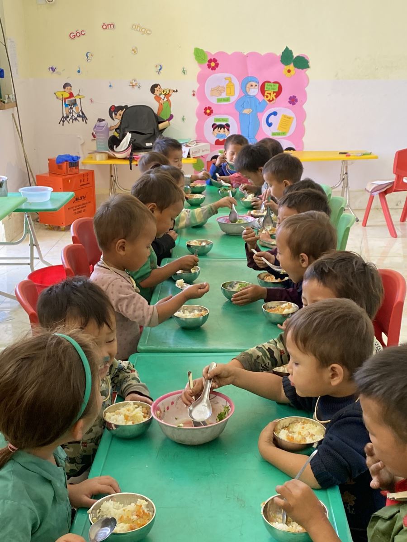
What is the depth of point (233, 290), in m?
2.146
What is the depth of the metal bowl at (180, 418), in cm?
136.4
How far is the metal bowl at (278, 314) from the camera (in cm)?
191.6
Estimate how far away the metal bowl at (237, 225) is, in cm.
317.6
